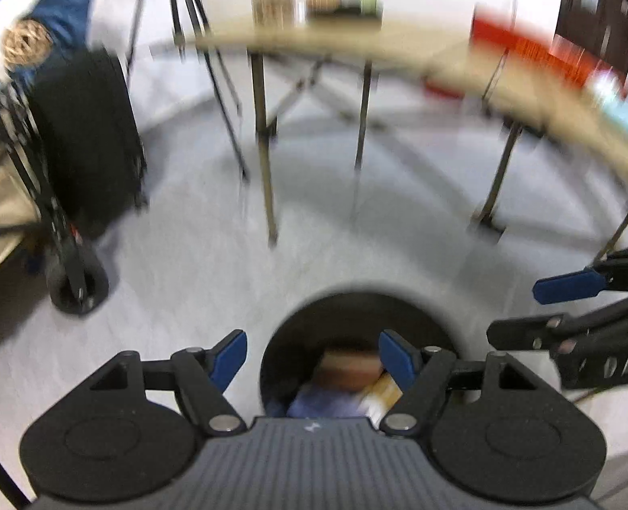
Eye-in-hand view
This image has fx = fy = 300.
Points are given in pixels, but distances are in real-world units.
<question>How far would I have to move to get from point <350, 97> to point <268, 165> in a straight line?</question>
<answer>101.3 centimetres.</answer>
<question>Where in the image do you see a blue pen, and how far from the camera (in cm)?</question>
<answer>I don't see any blue pen in this image.</answer>
<question>Locate the floor with one point.</question>
<answer><188, 266></answer>
<question>How far into the scene is point <100, 293>, counting from the camera?</question>
<answer>60.4 centimetres.</answer>
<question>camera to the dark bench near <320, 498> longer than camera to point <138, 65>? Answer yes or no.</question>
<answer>I can't answer that: there isn't a dark bench in the photo.</answer>
